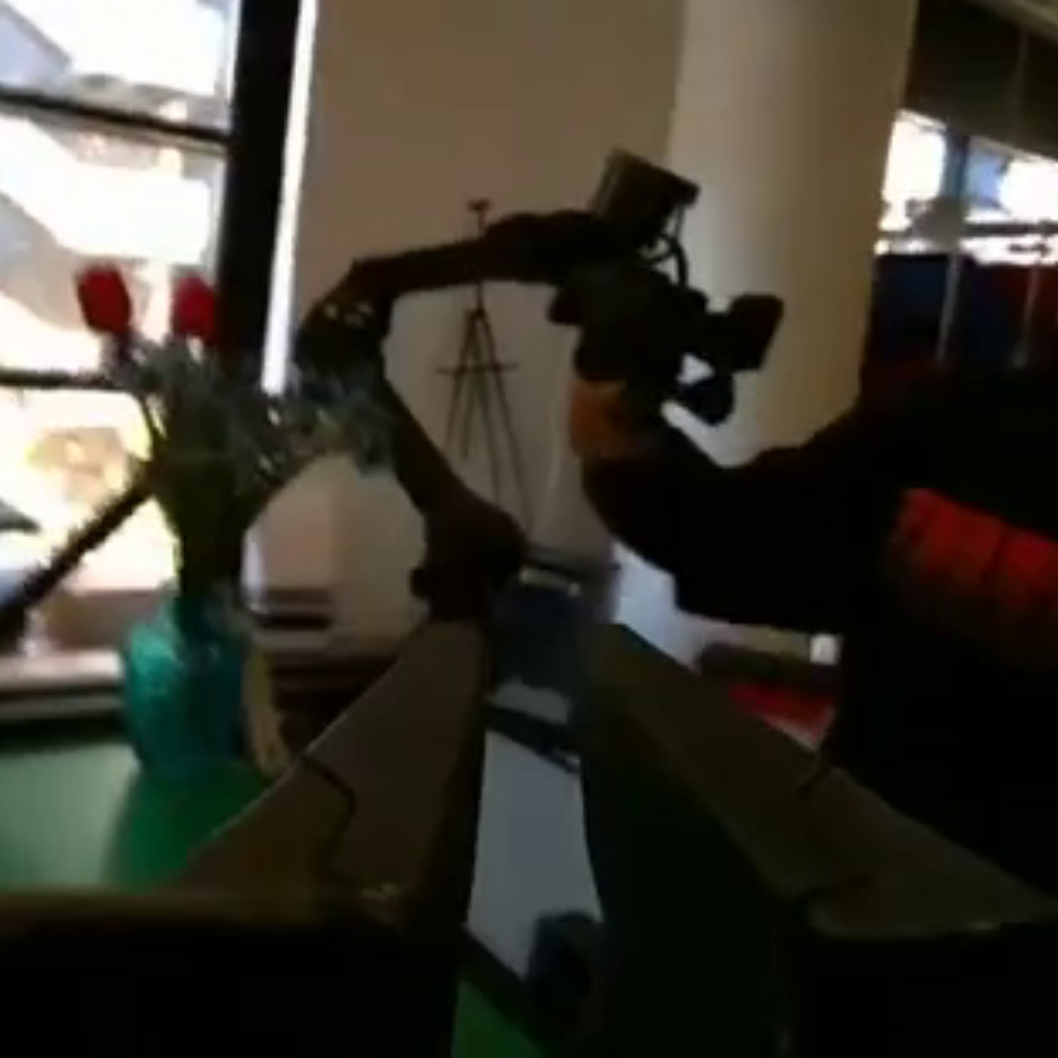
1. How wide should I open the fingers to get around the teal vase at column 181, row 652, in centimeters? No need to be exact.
I'd put it at 8cm.
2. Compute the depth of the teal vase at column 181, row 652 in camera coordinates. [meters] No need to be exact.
Roughly 0.73m.
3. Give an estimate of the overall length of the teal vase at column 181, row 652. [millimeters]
122mm.
